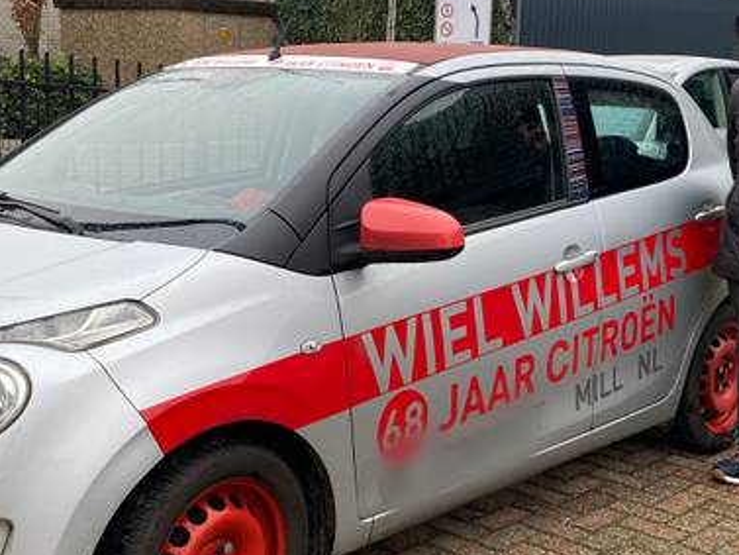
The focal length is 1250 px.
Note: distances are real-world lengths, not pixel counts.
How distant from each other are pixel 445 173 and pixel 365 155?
0.36m

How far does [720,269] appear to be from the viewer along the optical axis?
4740 millimetres

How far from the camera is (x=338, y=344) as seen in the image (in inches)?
132

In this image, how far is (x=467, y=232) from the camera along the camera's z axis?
3821mm

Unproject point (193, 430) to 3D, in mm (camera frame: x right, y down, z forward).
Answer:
(-416, 362, 2951)

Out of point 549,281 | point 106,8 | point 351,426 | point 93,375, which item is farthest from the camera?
point 106,8

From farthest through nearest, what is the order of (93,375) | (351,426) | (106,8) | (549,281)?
(106,8), (549,281), (351,426), (93,375)

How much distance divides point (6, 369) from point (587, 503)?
2.54 meters

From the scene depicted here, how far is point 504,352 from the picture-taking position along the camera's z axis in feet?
12.7

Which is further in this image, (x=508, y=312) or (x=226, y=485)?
(x=508, y=312)

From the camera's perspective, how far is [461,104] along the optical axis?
3912mm

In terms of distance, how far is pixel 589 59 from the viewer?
15.0 ft

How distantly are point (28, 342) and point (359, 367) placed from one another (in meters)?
0.93

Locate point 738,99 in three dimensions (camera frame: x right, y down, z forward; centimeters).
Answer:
(140, -68, 473)

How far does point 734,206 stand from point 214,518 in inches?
99.3

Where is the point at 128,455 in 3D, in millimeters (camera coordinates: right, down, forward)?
(-544, 403, 2824)

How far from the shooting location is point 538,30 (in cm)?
1820

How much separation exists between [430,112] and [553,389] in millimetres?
1026

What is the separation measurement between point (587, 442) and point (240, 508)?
5.37ft

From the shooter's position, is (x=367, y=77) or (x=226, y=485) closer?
(x=226, y=485)

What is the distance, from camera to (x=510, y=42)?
58.1 feet

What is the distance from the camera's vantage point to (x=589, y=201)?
14.1 ft

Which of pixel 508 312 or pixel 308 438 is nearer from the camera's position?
pixel 308 438
